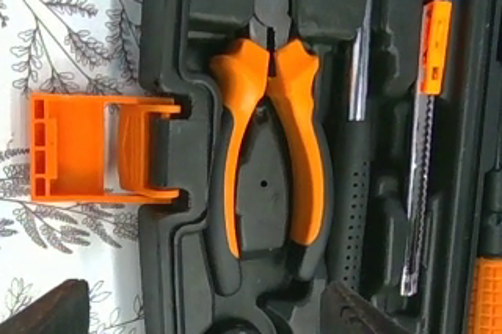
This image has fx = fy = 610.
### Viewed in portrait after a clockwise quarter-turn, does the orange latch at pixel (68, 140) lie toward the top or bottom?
top

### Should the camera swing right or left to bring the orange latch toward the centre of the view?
left

